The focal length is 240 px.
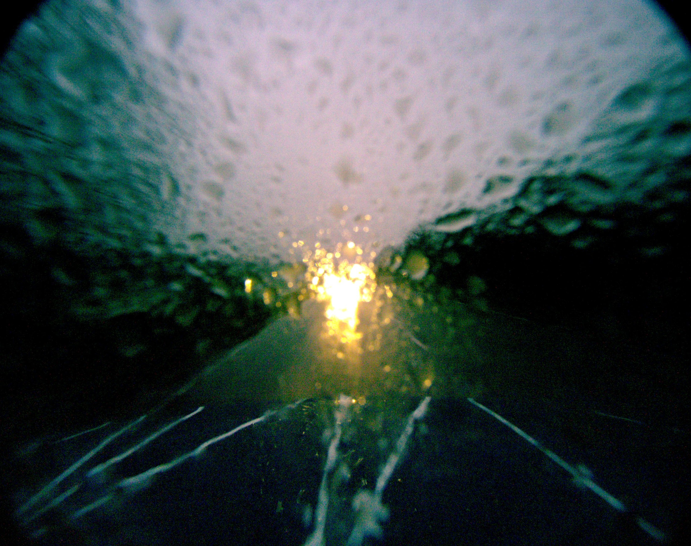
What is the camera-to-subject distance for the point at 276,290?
66.1m

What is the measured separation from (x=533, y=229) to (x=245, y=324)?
15495mm

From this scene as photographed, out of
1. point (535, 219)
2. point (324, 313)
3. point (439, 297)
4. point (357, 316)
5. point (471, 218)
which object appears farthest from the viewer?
point (471, 218)

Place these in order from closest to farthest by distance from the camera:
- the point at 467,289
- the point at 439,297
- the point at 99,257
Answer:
the point at 99,257
the point at 439,297
the point at 467,289

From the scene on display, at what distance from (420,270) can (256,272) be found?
71.4ft

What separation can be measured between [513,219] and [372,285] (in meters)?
16.6

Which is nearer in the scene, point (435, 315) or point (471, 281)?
point (435, 315)

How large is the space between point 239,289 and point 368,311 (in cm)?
1076

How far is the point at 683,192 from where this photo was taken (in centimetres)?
805

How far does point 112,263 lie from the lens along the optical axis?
1144 centimetres

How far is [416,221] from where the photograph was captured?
36604 mm

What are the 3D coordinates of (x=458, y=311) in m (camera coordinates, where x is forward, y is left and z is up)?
(9.98, -4.58, -1.46)

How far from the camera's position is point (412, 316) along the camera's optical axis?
29.8ft

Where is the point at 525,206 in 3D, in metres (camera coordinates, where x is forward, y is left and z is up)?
(13.52, -9.98, 3.85)

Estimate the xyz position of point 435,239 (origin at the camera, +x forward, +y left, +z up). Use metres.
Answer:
(31.90, -11.63, 4.81)

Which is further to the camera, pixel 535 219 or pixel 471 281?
pixel 471 281

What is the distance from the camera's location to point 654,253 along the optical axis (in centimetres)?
790

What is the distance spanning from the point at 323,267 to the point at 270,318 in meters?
47.9

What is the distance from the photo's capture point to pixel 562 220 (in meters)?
12.8

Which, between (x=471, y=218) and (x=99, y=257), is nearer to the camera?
(x=99, y=257)

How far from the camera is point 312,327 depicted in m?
7.58

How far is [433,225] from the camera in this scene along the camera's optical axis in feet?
123

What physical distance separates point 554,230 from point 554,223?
1.56 feet
